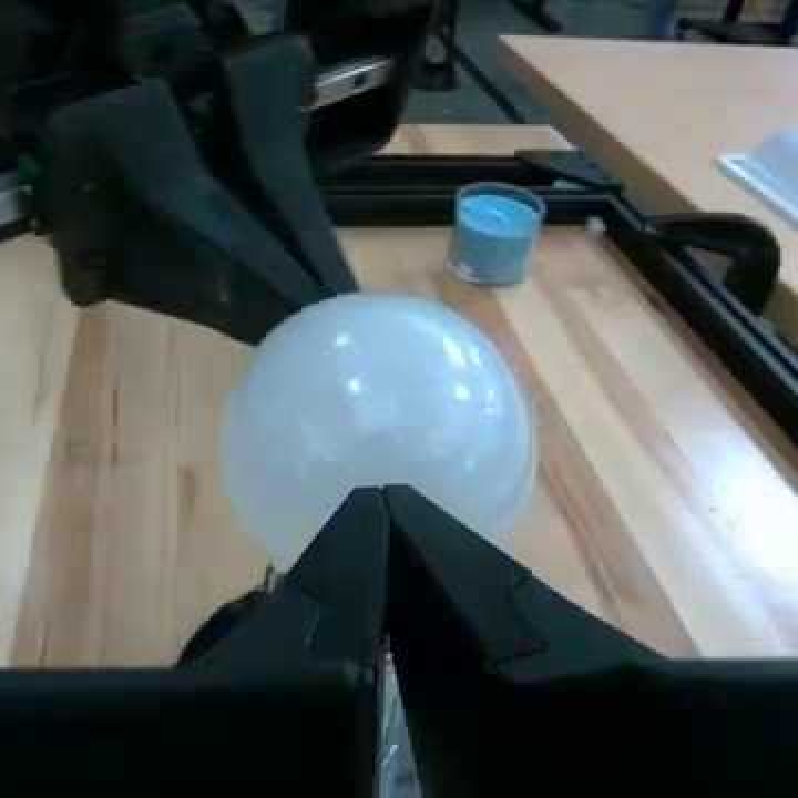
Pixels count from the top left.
Along the viewing direction, how far away is the white globe at [377, 400]? -> 5.0 inches
In which direction and by how much should the end effector translate sideways to align with the white globe at [377, 400]? -> left 0.1 inches
In the camera on the hand, the white globe at [377, 400] is how much up or down from the gripper center line? -> up 0.4 inches
